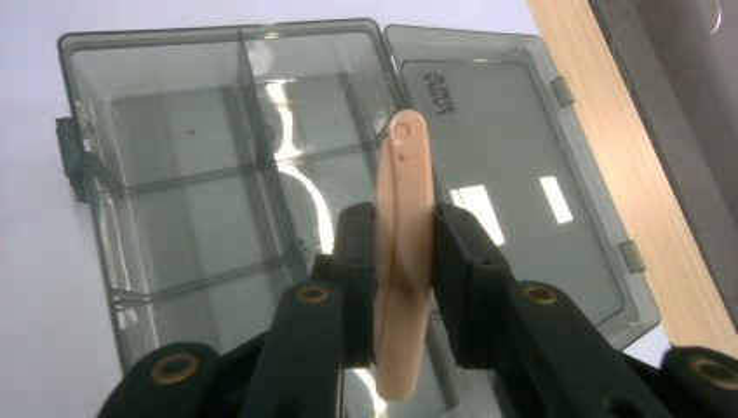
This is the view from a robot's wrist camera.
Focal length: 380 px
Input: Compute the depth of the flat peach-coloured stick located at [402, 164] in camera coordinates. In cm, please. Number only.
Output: 8.3
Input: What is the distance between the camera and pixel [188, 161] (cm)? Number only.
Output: 17.9
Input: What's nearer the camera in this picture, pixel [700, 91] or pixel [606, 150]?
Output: pixel [606, 150]
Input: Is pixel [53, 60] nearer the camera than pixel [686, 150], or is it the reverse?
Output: pixel [53, 60]
